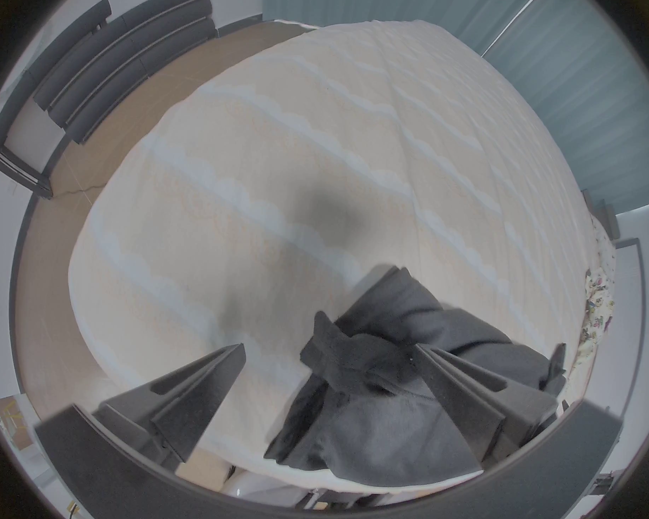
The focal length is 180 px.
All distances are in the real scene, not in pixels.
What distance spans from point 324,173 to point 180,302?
126mm

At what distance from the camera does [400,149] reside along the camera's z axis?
13.8 cm

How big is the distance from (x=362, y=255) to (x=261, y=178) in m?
0.084

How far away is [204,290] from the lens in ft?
0.313

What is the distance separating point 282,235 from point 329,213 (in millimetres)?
34

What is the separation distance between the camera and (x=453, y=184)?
145mm

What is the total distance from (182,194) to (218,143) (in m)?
0.045

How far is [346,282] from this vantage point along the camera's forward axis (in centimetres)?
11.4

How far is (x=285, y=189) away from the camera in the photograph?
115mm

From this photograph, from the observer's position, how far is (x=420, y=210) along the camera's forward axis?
0.132 meters

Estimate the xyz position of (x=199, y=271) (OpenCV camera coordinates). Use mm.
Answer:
(-74, 7, 96)

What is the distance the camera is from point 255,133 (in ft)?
0.376

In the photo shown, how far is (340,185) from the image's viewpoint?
0.405 ft

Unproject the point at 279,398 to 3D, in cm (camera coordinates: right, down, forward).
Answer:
(-2.8, 8.5, 9.4)

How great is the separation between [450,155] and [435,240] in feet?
0.348

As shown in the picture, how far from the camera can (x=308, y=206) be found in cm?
11.6

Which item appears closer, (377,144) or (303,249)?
(303,249)

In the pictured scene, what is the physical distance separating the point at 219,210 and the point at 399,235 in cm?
12.2

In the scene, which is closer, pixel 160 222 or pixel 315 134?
pixel 160 222

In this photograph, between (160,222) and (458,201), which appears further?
(458,201)

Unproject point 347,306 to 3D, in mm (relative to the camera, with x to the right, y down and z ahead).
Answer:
(14, 30, 112)
